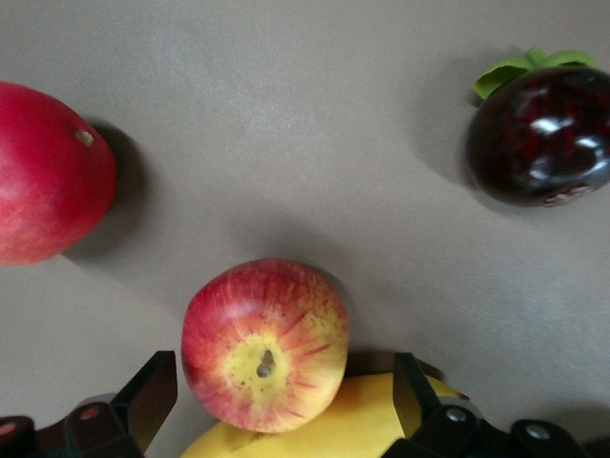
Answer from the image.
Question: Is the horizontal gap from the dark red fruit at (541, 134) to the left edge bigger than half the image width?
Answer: yes

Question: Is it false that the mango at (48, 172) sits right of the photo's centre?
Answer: yes

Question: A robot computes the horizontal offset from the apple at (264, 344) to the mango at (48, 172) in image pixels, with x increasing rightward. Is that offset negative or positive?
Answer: negative

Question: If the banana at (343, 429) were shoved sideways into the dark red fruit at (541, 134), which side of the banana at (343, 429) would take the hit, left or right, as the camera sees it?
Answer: right

